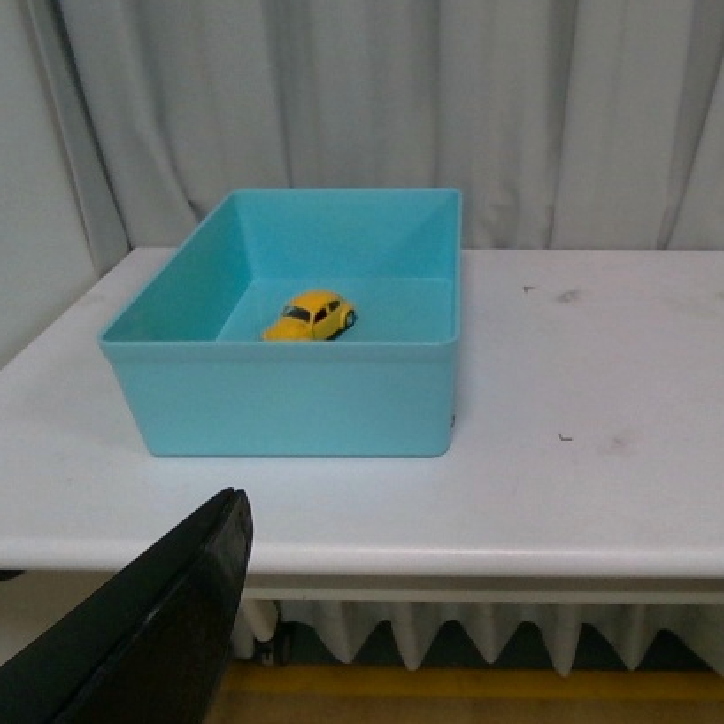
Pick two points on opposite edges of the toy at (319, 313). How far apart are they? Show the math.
True size ~ 7.0 cm
Edge pixels: (279, 315), (354, 313)
Size in pixels = sqrt((354 - 279)**2 + (315 - 313)**2) = 75 px
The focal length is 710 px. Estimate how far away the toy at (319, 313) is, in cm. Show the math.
Distance from the camera = focal length * true size / size in pixels = 710 * 7.0 / 75 = 66.3 cm
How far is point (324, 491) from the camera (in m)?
0.480
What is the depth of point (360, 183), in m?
0.747
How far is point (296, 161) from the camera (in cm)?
73.8
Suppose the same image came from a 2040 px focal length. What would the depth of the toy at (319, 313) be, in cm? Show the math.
Distance from the camera = focal length * true size / size in pixels = 2040 * 7.0 / 75 = 190.4 cm
